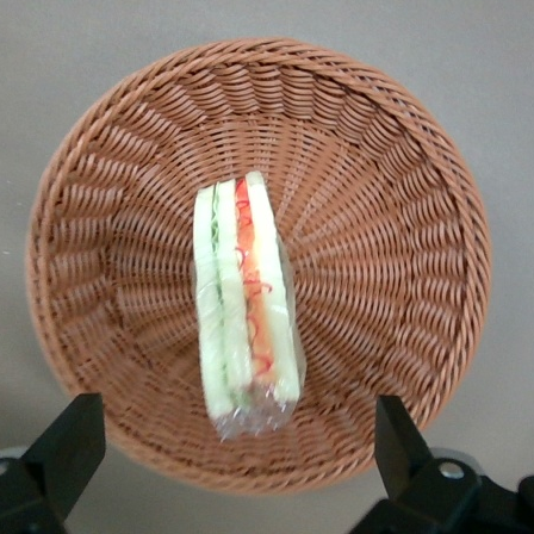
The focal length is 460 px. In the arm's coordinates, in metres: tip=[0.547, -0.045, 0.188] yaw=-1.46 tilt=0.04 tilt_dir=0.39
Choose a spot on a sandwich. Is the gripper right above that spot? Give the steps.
Sandwich: pixel (246, 302)
Going straight down, the gripper lands at: (254, 340)
Gap right in the image ≈ -0.004 m
Gap up in the image ≈ 0.017 m
Image right, in the arm's axes = (cos(yaw), sin(yaw)) = (cos(-1.46), sin(-1.46)) = (0.111, -0.994)
Image up, in the arm's axes = (-sin(yaw), cos(yaw)) = (0.994, 0.111)
Move = gap right * image right + gap up * image up = -0.004 * (0.111, -0.994) + 0.017 * (0.994, 0.111) = (0.016, 0.006) m
Target = tip + move = (0.547, -0.045) + (0.016, 0.006) = (0.563, -0.039) m
Distance to move = sqrt(0.016^2 + 0.006^2) = 0.017 m
Lined up (within 0.02 m)? 0.017 < 0.02, so yes
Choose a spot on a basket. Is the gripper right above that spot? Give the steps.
Basket: pixel (358, 260)
Going straight down, the gripper lands at: (254, 340)
Gap right in the image ≈ 0.068 m
Gap up in the image ≈ 0.027 m
Image right, in the arm's axes = (cos(yaw), sin(yaw)) = (cos(-1.46), sin(-1.46)) = (0.111, -0.994)
Image up, in the arm's axes = (-sin(yaw), cos(yaw)) = (0.994, 0.111)
Move = gap right * image right + gap up * image up = 0.068 * (0.111, -0.994) + 0.027 * (0.994, 0.111) = (0.034, -0.065) m
Target = tip + move = (0.547, -0.045) + (0.034, -0.065) = (0.581, -0.110) m
Distance to move = sqrt(0.034^2 + (-0.065)^2) = 0.073 m
Lined up (within 0.02 m)? 0.073 >= 0.02, so no
